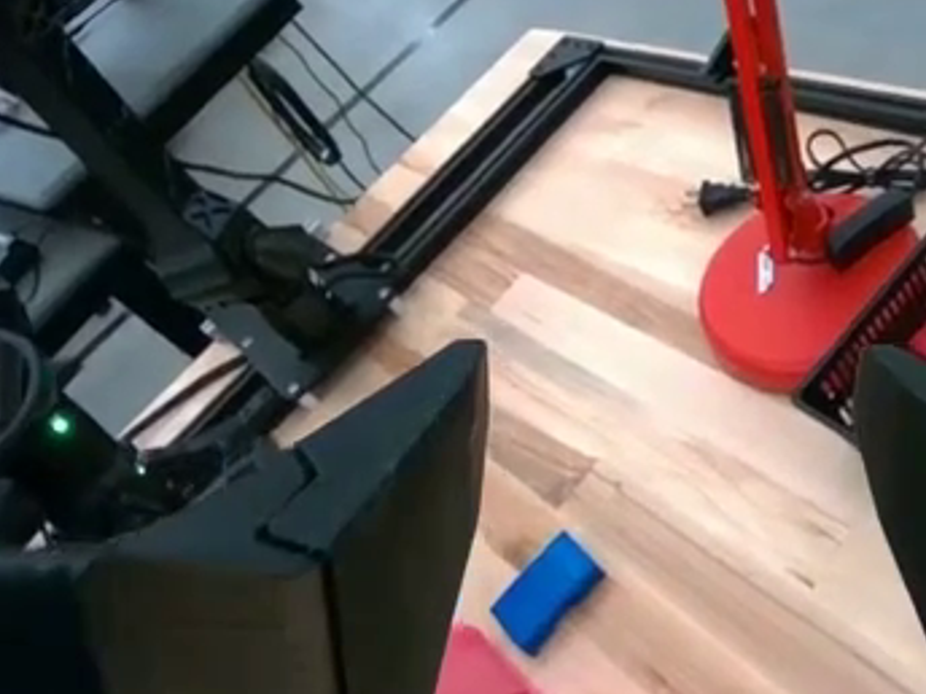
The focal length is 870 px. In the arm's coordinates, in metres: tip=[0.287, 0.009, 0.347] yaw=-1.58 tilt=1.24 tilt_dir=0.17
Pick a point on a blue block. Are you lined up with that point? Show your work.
Blue block: at (558, 576)
Where the gripper would land if it went straight down: below the picture
Gap right in the picture: about -0.211 m
Gap up in the picture: about 0.169 m
Picture right, in the arm's axes = (cos(yaw), sin(yaw)) = (cos(-1.58), sin(-1.58)) = (-0.009, -1.000)
Picture up, in the arm's axes = (-sin(yaw), cos(yaw)) = (1.000, -0.009)
Move = gap right * picture right + gap up * picture up = -0.211 * (-0.009, -1.000) + 0.169 * (1.000, -0.009) = (0.171, 0.209) m
Target = tip + move = (0.287, 0.009) + (0.171, 0.209) = (0.458, 0.218) m
Distance to move = sqrt(0.171^2 + 0.209^2) = 0.270 m
Lined up (within 0.02 m)? 0.270 >= 0.02, so no
